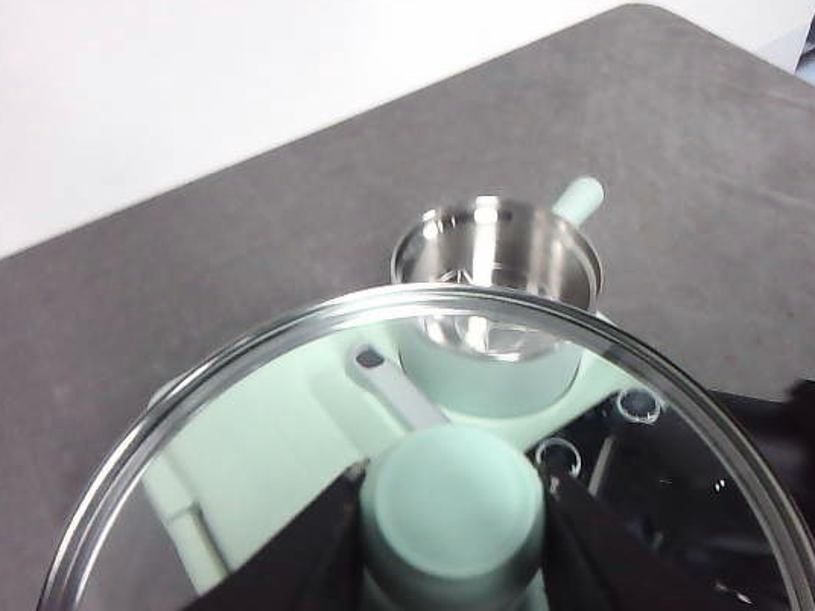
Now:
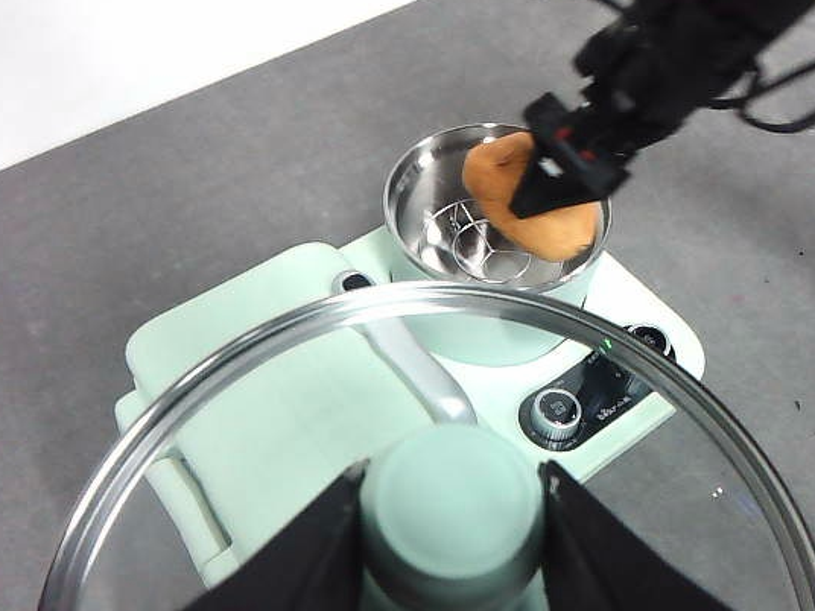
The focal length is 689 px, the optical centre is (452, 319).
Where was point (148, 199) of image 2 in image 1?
[169, 271]
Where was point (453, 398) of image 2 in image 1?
hidden
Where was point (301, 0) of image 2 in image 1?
[315, 90]
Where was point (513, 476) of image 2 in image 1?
moved
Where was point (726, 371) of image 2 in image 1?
hidden
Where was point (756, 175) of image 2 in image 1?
[744, 242]
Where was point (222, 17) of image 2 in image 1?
[243, 105]
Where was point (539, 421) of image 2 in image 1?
hidden
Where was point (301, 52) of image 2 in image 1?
[315, 136]
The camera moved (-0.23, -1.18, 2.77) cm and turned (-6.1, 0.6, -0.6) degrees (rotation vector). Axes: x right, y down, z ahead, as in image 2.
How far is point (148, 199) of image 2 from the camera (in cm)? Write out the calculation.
Match in image 1: (169, 271)
Lens distortion: small
Corrected for the turn = (169, 271) rotated by (6.1, -0.6, 0.6) degrees = (158, 193)
Disparity in x = 158 − 148 = 10 px
Pixels from centre = 158 − 452 = -294 px
Depth = (focal length × move right − pixels from centre × move ahead) / disparity = (689 × (-0.23) − (-294) × 2.77) / 10 = (-158.47 − (-814.38)) / 10 = 655.91 / 10 = 65.6 cm
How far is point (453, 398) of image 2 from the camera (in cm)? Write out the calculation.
Match in image 1: hidden, so can't triangulate
Depth ≈ 40.6 cm
